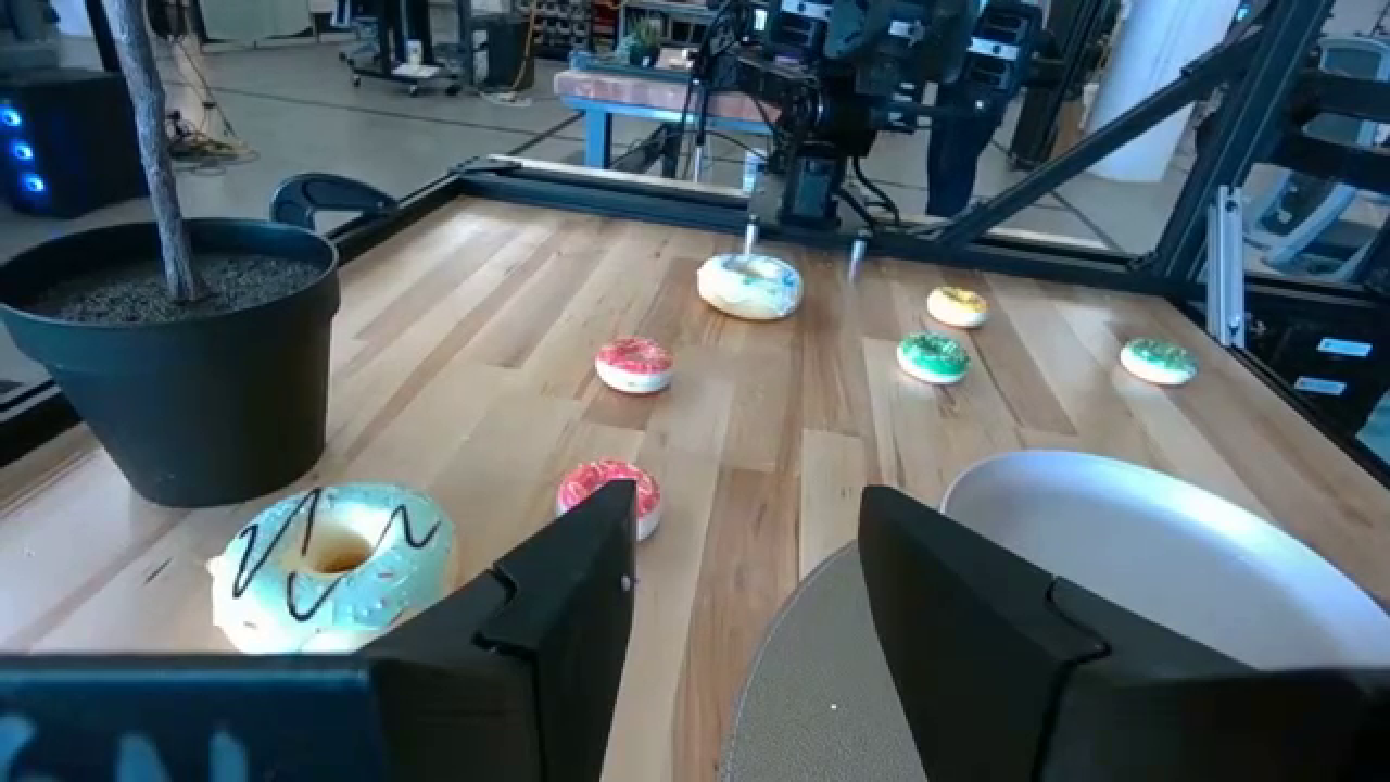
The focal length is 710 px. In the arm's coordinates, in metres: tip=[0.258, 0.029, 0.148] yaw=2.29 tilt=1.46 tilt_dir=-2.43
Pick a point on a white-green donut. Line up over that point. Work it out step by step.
White-green donut: at (333, 568)
Spot straight below the gripper: below the image
Gap right in the image ≈ -0.142 m
Gap up in the image ≈ 0.123 m
Image right, in the arm's axes = (cos(yaw), sin(yaw)) = (cos(2.29), sin(2.29)) = (-0.659, 0.752)
Image up, in the arm's axes = (-sin(yaw), cos(yaw)) = (-0.752, -0.659)
Move = gap right × image right + gap up × image up = -0.142 × (-0.659, 0.752) + 0.123 × (-0.752, -0.659) = (0.001, -0.188) m
New position = tip + move = (0.258, 0.029) + (0.001, -0.188) = (0.259, -0.159) m
Length of the move = √(0.001² + (-0.188)²) = 0.188 m
Already lined up (within 0.02 m)? 0.188 ≥ 0.02, so no
